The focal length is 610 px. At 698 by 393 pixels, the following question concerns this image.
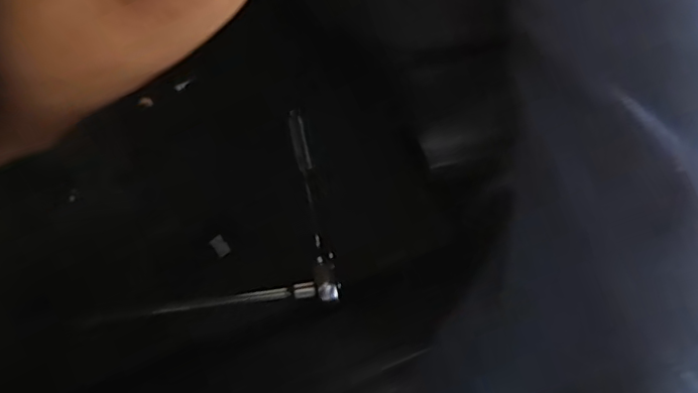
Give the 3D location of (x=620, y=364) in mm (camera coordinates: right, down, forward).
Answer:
(90, 55, 200)

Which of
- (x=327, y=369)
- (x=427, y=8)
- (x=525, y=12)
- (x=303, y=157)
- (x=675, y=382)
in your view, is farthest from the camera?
(x=303, y=157)

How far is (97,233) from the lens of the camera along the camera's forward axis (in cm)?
54.8

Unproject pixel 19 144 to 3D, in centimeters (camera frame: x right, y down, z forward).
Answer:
(-22.7, -3.6, 41.9)

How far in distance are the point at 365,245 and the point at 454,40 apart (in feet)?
0.70

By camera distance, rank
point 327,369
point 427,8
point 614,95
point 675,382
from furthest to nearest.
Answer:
point 327,369
point 427,8
point 614,95
point 675,382

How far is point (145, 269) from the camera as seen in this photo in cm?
53.8

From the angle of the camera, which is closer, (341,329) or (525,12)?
(525,12)

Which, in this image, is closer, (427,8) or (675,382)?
(675,382)

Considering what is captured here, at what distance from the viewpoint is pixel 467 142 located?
0.45m

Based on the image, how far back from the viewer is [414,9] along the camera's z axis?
0.34 metres

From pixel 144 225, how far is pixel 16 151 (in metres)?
0.15

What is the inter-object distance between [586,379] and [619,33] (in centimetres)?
12.6

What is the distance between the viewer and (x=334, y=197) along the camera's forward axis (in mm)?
536

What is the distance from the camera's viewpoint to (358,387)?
1.555ft

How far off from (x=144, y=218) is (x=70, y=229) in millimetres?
65

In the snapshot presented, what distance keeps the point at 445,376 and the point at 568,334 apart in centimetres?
8.1

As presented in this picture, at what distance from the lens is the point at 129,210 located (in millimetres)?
560

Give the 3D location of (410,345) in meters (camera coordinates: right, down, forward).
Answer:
(0.049, 0.119, 0.486)

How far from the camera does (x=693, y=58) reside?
0.700ft

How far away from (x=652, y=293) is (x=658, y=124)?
0.06m

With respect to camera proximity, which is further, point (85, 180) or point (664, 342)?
point (85, 180)

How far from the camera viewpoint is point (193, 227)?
55.9 cm
